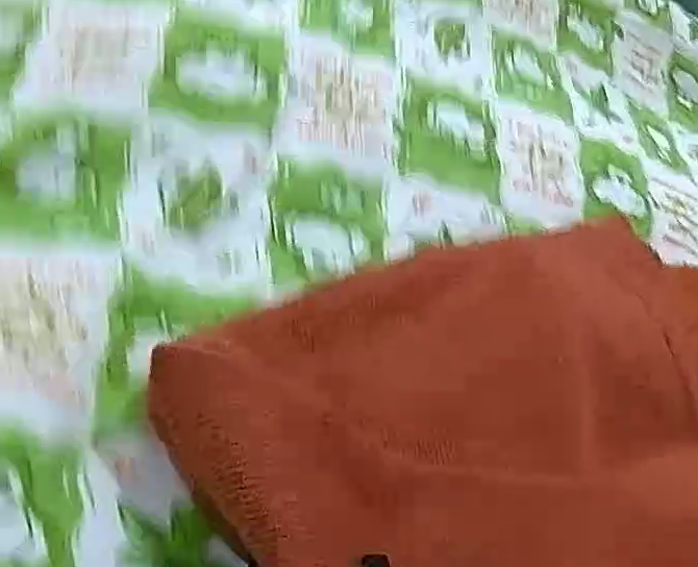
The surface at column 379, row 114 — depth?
Its depth is about 21.4 cm.
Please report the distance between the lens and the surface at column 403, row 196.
The depth is 20.6 cm.
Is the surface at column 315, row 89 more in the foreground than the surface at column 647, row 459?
no
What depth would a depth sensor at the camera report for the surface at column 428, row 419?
Roughly 14.7 cm from the viewpoint.
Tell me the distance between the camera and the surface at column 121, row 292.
Estimated at 15.2 cm.
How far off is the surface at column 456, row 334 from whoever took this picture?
I'd estimate 16.1 cm.
